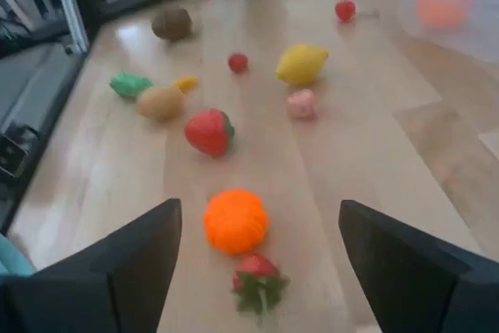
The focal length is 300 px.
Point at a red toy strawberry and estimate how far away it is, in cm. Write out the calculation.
Pixel: (208, 128)
Edge pixels: (195, 116), (226, 147)
Apparent span = √((226 - 195)² + (147 - 116)²) = 44 px
Real span ≈ 4.3 cm
Distance from the camera = focal length × real span / apparent span = 300 × 4.3 / 44 = 29.3 cm
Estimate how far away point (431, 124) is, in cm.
26.4
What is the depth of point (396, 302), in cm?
7.4
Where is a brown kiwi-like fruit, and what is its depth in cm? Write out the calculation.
Pixel: (171, 21)
Edge pixels: (151, 27), (191, 22)
Apparent span = √((191 - 151)² + (27 - 22)²) = 40 px
Real span ≈ 6.5 cm
Distance from the camera = focal length × real span / apparent span = 300 × 6.5 / 40 = 48.8 cm
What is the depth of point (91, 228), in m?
0.299
